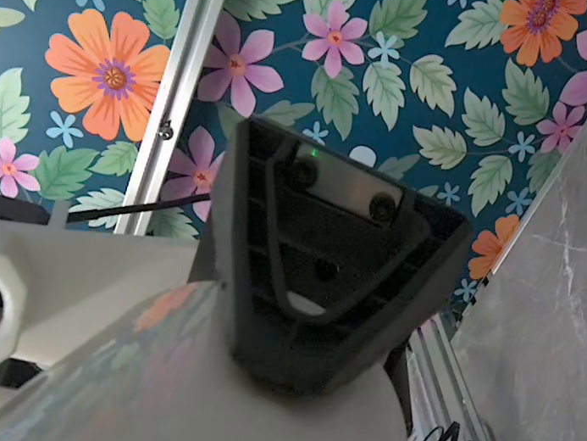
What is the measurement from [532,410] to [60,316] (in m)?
0.457

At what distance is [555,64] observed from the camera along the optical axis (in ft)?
1.974

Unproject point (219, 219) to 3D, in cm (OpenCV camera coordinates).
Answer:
(-1.5, 0.0, 13.3)

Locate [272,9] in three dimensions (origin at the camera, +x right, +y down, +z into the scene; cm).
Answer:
(-1.4, -18.7, 58.6)

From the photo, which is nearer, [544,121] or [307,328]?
[307,328]

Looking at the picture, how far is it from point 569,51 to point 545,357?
310 mm

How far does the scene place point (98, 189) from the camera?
683 millimetres

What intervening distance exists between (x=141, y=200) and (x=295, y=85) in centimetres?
20.5

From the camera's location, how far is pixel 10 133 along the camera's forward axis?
65.5cm

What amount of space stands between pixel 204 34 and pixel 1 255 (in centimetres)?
44.0

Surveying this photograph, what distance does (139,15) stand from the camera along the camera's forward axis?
60.1 centimetres

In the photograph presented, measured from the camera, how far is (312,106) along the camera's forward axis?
0.626 m

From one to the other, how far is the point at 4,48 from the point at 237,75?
0.715ft

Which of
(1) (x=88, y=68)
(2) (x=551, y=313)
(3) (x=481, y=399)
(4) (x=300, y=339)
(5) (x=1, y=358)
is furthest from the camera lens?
(1) (x=88, y=68)

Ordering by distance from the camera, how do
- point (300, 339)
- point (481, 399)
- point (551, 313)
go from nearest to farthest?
point (300, 339), point (551, 313), point (481, 399)

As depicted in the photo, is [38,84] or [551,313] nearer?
[551,313]

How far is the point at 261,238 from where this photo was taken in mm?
125

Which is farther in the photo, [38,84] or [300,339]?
[38,84]

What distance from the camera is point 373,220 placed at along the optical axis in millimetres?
144

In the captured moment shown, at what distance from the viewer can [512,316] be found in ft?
1.892

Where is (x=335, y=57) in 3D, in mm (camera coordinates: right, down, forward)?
(50, -153, 604)

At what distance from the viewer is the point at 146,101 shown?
63.7 cm

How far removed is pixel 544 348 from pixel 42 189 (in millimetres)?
556
